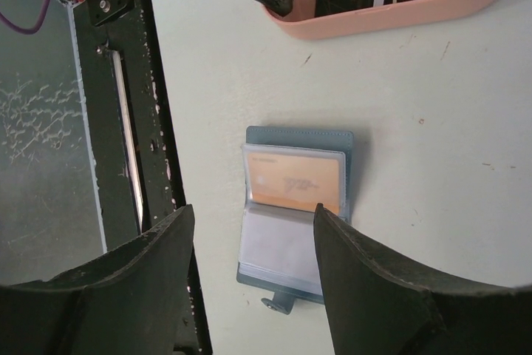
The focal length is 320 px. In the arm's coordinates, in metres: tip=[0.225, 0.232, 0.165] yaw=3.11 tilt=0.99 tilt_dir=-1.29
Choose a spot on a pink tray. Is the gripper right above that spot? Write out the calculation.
Pink tray: at (298, 27)
Where the gripper would land: (326, 200)
Gap right in the picture ≈ -0.014 m
Gap up in the picture ≈ 0.145 m
Picture right, in the arm's axes = (cos(yaw), sin(yaw)) = (cos(3.11), sin(3.11)) = (-1.000, 0.032)
Picture up, in the arm's axes = (-sin(yaw), cos(yaw)) = (-0.032, -1.000)
Move = gap right × picture right + gap up × picture up = -0.014 × (-1.000, 0.032) + 0.145 × (-0.032, -1.000) = (0.009, -0.145) m
Goal = tip + move = (0.225, 0.232) + (0.009, -0.145) = (0.234, 0.087) m
Length of the move = √(0.009² + (-0.145)²) = 0.145 m
Lined up (within 0.02 m)? 0.145 ≥ 0.02, so no
